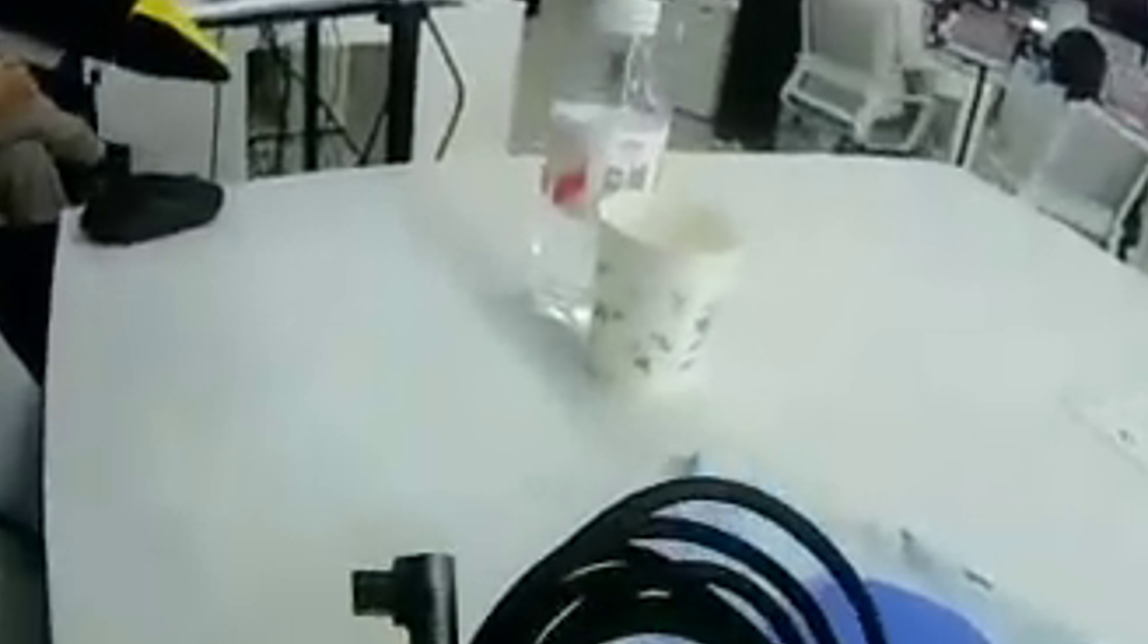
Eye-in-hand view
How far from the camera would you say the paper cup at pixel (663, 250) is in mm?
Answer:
306 millimeters.
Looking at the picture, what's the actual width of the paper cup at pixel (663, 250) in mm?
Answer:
58 millimeters.
